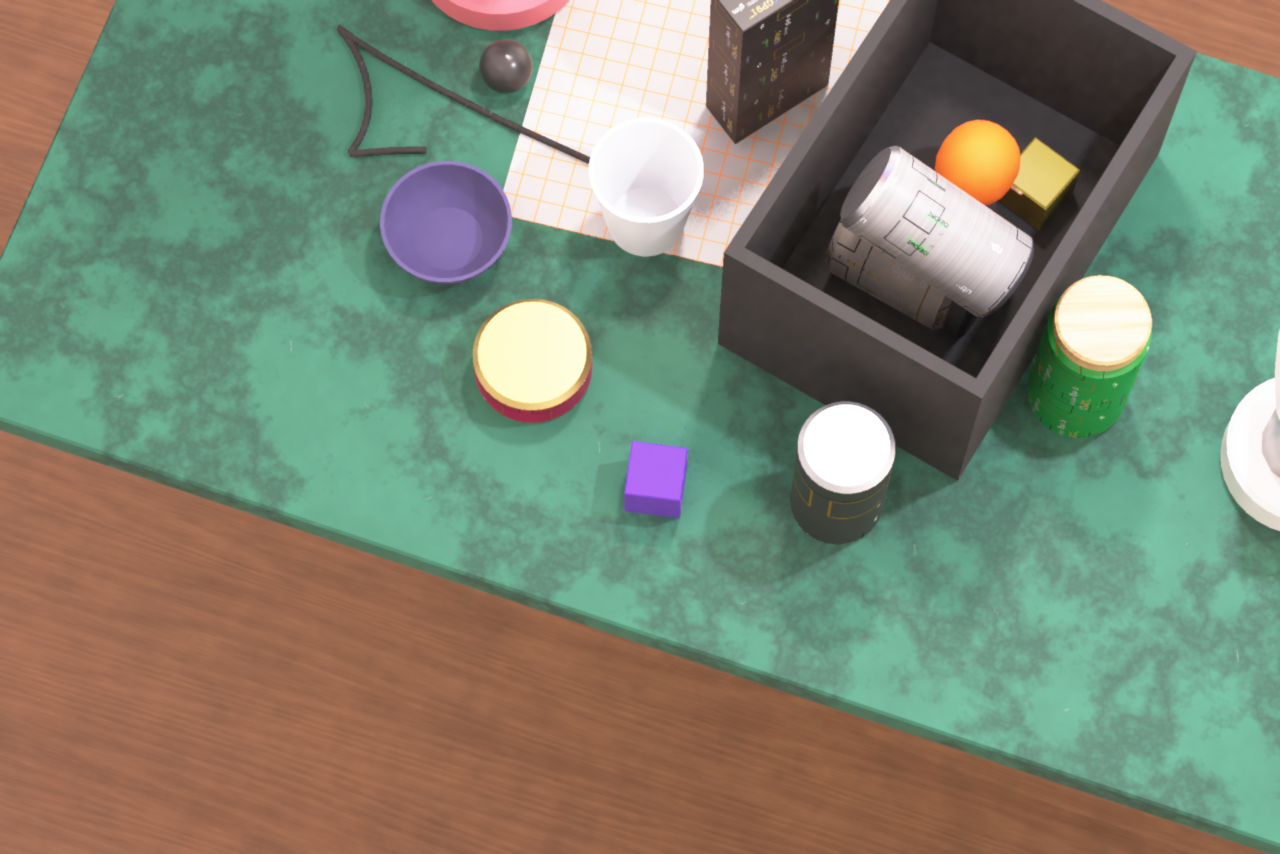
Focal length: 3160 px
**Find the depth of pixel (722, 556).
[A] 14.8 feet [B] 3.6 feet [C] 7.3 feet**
[C]

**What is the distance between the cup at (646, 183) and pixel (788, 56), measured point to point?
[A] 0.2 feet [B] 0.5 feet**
[B]

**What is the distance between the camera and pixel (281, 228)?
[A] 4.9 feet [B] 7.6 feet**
[B]

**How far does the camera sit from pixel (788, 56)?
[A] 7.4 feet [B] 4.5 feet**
[A]

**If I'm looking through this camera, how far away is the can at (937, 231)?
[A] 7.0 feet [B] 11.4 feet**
[A]

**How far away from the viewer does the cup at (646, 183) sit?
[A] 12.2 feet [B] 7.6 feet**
[B]

